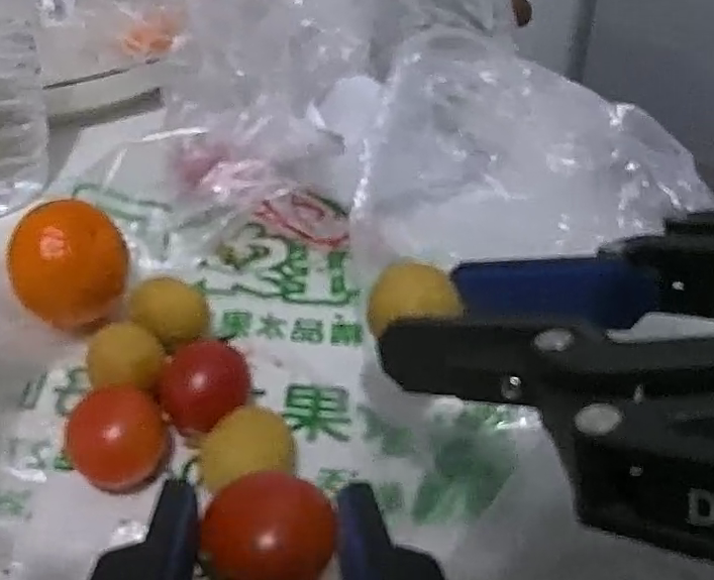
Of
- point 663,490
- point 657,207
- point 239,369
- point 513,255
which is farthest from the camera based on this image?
point 513,255

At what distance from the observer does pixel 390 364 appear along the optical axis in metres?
0.144

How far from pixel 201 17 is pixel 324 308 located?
0.132 metres

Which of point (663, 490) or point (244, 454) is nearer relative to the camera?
point (663, 490)

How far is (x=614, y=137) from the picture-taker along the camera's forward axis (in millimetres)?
235

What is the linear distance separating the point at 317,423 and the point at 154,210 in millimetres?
113

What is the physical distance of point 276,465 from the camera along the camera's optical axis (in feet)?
0.492

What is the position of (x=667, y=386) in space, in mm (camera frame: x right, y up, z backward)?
(51, -14, -90)

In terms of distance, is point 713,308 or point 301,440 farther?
point 301,440

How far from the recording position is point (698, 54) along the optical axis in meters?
0.474

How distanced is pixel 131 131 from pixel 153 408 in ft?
0.751

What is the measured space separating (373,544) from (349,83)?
19.5 centimetres

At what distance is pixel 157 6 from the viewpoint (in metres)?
0.329

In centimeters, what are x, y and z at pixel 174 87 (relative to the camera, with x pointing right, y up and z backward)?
(-7.5, 8.8, -24.5)

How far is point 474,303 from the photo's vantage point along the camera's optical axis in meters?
0.166

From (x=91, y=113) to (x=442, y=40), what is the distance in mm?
233

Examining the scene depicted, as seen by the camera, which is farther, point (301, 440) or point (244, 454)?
point (301, 440)

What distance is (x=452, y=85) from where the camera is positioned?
241mm

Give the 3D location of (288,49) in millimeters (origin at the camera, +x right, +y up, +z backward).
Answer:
(-25, 99, -239)

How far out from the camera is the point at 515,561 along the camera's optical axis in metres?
0.149

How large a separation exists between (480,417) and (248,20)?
0.177m

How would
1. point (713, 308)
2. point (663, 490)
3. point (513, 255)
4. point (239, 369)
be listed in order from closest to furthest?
1. point (663, 490)
2. point (713, 308)
3. point (239, 369)
4. point (513, 255)

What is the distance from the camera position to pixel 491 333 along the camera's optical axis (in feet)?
0.412
